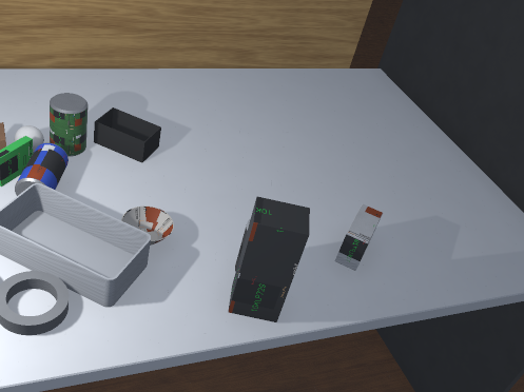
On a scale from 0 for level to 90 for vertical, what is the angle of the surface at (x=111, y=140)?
Roughly 90 degrees.
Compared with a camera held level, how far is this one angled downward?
Roughly 37 degrees.
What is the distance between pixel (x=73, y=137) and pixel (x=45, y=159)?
Roughly 0.11 meters.
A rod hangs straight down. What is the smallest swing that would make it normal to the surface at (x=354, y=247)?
Roughly 90 degrees.
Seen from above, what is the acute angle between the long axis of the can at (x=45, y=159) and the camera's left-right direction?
Roughly 88 degrees.
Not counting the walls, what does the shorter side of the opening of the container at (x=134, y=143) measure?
Roughly 0.07 meters.
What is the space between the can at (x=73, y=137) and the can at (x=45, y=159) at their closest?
Roughly 0.05 meters.
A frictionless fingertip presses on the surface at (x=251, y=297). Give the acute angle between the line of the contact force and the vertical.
Roughly 90 degrees.
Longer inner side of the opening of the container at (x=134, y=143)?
Roughly 0.12 meters.
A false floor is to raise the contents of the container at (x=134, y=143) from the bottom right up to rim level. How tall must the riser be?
Roughly 0.05 meters.
